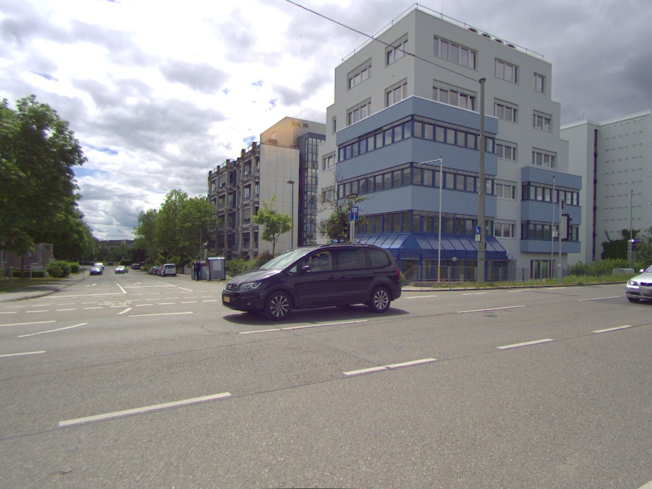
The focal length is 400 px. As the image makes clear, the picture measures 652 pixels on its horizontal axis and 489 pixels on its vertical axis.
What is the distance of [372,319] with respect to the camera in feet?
29.3

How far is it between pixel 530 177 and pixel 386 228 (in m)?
16.6

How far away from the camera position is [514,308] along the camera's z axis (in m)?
11.1

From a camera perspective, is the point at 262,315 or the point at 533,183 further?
the point at 533,183

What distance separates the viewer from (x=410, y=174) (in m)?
32.3

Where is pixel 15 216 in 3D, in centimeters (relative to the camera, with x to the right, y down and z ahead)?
(-1589, -138, 2001)

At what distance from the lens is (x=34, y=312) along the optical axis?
990cm

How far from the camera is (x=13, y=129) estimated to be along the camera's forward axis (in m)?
20.9

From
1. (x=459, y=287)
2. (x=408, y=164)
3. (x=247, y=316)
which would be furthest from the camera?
(x=408, y=164)

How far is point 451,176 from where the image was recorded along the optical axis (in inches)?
1369

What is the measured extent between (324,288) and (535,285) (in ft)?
44.4

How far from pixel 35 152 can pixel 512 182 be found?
39.0 meters

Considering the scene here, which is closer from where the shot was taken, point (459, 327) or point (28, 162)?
point (459, 327)

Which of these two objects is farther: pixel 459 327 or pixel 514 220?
pixel 514 220

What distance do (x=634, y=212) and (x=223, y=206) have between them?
59.7 m

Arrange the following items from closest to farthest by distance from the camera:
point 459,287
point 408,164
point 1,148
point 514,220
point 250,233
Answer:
point 459,287, point 1,148, point 408,164, point 514,220, point 250,233

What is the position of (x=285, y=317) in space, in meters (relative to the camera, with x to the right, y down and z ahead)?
(-0.93, 1.61, 9.18)

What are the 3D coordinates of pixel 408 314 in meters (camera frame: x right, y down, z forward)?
(1.95, 1.59, 9.55)

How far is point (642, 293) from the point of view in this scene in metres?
14.1

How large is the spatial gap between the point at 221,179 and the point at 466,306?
68.5 meters

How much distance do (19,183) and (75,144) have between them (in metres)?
4.43

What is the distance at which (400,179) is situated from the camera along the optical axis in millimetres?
33264

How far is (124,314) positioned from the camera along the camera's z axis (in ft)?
30.9
